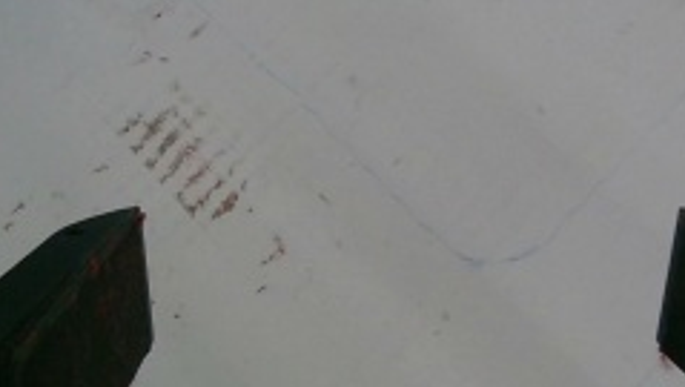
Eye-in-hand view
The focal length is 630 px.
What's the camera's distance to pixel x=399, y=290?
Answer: About 28.0 cm
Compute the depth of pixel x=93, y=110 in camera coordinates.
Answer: About 30.9 cm
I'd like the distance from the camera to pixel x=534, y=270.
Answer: About 28.0 cm
